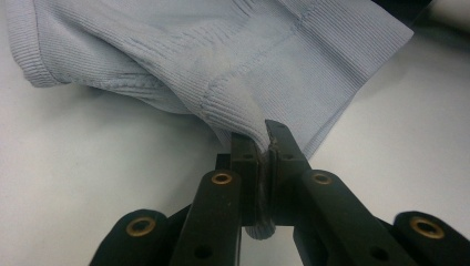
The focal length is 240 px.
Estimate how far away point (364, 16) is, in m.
0.155
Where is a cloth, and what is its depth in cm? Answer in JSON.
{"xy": [238, 62], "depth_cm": 15.1}
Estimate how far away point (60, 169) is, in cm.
12.9
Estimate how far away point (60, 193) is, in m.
0.123
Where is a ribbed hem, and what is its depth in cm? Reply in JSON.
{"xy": [24, 48], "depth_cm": 10.5}
